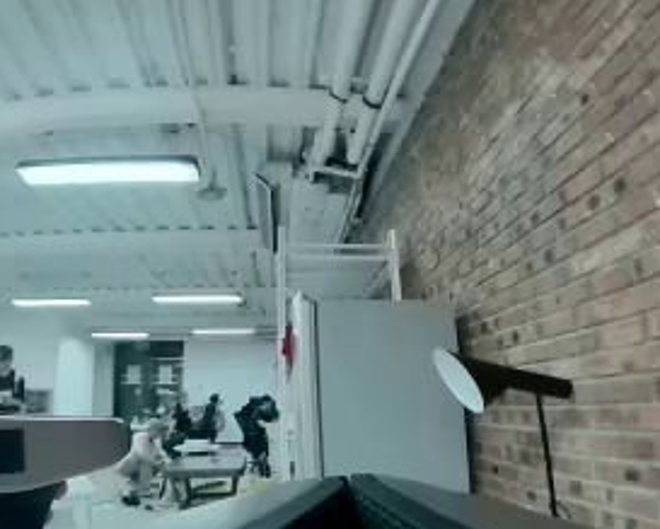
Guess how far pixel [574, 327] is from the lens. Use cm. about 74.7 cm
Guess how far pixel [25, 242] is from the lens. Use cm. about 322.6 cm
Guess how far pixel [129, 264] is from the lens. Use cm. about 385.0 cm
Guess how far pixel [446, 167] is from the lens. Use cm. about 146.1 cm
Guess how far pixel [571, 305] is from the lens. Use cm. about 75.9 cm
